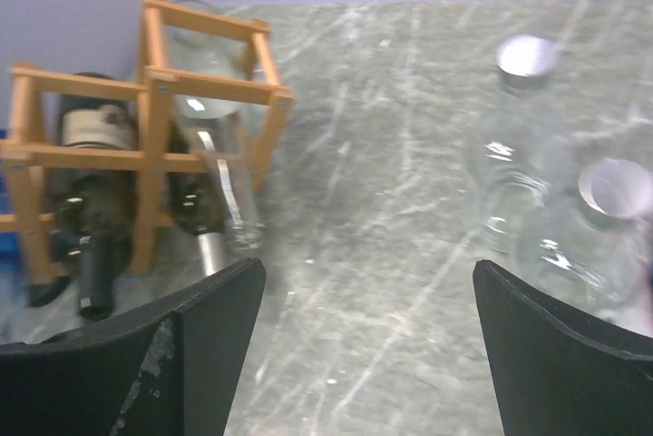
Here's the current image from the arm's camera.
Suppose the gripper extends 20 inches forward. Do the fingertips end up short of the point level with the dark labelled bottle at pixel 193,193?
No.
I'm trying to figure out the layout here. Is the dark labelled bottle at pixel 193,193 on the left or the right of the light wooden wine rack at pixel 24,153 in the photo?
right
